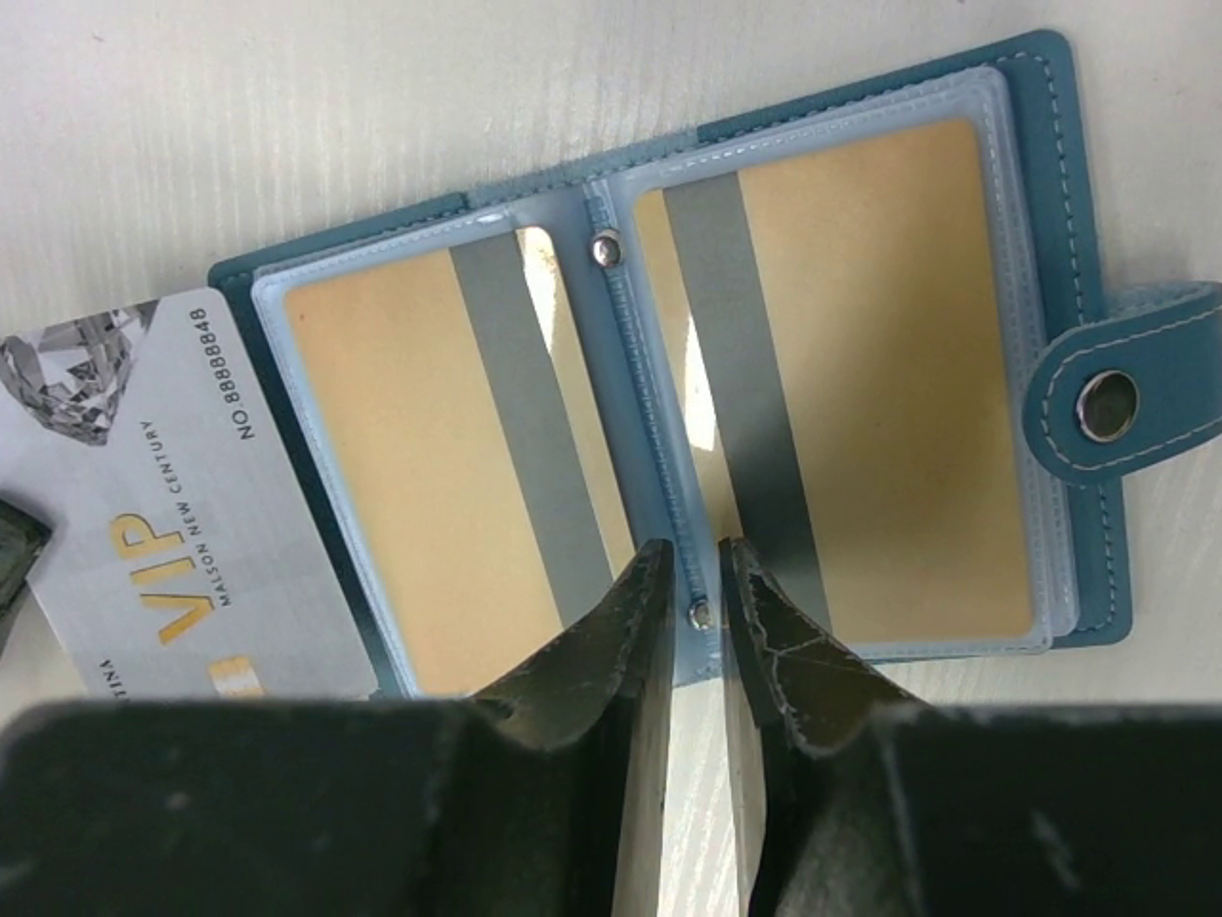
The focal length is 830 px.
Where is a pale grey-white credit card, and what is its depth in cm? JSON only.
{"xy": [107, 419], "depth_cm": 15.2}
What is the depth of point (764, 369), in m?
0.140
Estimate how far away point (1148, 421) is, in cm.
11.2
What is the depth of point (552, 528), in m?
0.156
